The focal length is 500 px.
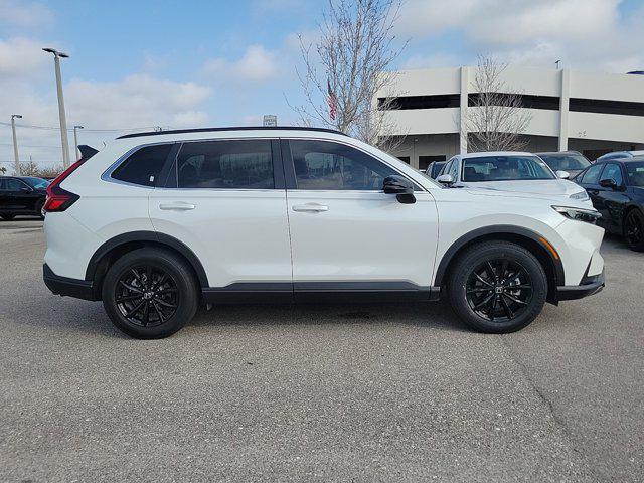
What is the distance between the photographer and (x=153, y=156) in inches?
176

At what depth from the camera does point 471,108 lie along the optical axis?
127ft

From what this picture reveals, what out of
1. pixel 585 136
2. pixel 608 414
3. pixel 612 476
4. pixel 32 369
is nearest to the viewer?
pixel 612 476

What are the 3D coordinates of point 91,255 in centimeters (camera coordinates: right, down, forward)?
(-203, 12, 438)

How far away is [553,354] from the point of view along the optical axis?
3930mm

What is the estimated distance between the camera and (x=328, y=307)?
17.5ft

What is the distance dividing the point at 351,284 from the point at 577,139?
46690mm

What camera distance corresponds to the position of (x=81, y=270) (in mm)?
4410

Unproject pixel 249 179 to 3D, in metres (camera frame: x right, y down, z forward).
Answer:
(-0.64, -0.55, 4.39)

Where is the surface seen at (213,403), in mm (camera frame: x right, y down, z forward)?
(-706, 1054, 3256)

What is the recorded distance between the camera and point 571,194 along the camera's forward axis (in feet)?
24.2

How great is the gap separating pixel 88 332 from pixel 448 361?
3350 millimetres

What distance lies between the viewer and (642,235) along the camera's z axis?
8031 mm

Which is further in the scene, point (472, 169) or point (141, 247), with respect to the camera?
point (472, 169)

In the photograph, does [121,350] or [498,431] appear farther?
[121,350]

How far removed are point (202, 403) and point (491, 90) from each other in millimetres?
38036

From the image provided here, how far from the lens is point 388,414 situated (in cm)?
305

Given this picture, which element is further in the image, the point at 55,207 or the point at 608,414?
the point at 55,207

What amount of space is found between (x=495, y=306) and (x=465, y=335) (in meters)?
0.37

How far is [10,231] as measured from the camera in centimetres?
1409

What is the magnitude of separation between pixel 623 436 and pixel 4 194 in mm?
19352

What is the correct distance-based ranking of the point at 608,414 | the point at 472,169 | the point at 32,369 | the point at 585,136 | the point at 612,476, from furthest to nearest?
1. the point at 585,136
2. the point at 472,169
3. the point at 32,369
4. the point at 608,414
5. the point at 612,476

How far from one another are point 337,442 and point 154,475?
96 centimetres
